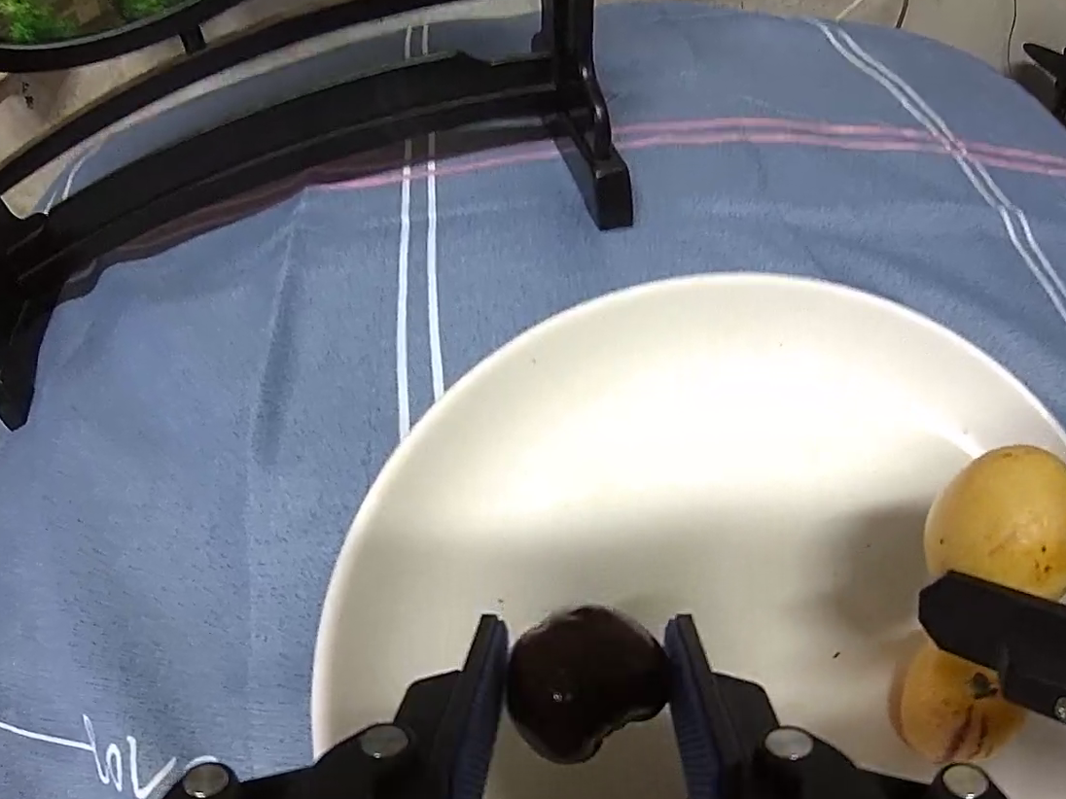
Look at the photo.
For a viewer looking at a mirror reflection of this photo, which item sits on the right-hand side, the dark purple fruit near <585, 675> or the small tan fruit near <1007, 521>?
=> the dark purple fruit
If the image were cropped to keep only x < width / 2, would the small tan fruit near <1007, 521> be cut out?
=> yes
